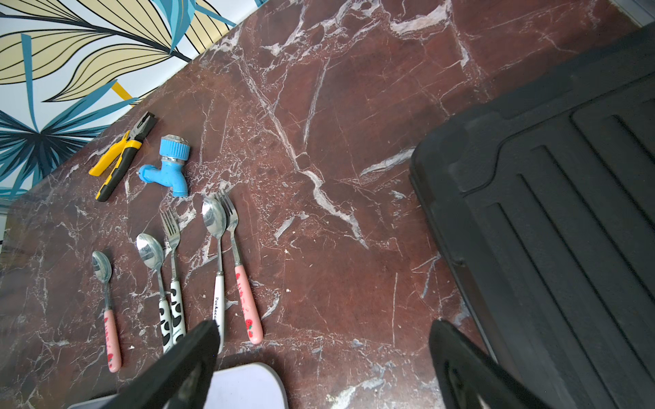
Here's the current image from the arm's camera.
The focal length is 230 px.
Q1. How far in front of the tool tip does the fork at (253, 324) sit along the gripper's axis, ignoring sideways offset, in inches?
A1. 4.2 in

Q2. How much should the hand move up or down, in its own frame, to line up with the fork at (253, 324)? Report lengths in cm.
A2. down 13.6 cm

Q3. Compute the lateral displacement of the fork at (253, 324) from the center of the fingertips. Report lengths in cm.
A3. left 7.7 cm

